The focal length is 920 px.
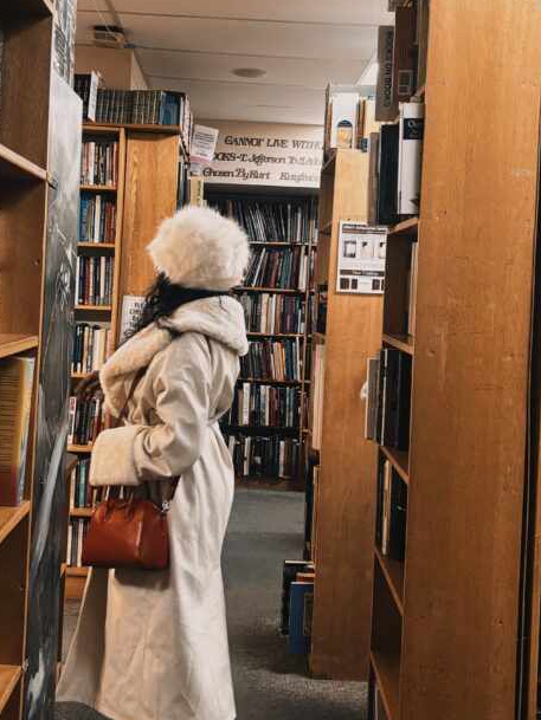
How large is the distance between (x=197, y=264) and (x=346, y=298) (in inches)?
47.9

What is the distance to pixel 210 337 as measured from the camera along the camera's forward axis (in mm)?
2357

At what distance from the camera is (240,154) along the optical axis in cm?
674

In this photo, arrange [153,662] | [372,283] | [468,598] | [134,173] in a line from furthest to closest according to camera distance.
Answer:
[134,173], [372,283], [153,662], [468,598]

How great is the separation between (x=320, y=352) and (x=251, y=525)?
233 cm

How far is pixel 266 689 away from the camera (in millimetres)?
3469

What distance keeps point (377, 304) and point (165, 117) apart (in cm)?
155

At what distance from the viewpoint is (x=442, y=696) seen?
1.91 metres

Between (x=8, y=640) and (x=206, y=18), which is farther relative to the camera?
(x=206, y=18)

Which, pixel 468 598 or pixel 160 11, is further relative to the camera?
pixel 160 11

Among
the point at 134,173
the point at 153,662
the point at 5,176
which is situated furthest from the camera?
the point at 134,173

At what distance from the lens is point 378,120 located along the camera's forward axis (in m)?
2.53

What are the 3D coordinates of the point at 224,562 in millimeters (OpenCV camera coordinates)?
(-249, 1073, 5009)

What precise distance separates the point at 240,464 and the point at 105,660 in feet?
15.1

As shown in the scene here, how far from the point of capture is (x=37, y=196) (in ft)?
5.33

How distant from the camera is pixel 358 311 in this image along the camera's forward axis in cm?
351

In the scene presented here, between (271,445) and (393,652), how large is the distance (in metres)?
4.67

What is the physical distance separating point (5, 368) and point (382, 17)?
9.61 feet

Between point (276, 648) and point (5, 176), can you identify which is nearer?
point (5, 176)

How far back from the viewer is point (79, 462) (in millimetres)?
4177

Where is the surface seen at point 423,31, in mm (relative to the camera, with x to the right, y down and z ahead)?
(335, -722, 1998)

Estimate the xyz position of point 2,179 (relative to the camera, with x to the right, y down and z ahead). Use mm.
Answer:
(-479, -324, 1619)

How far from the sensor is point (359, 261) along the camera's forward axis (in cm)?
349
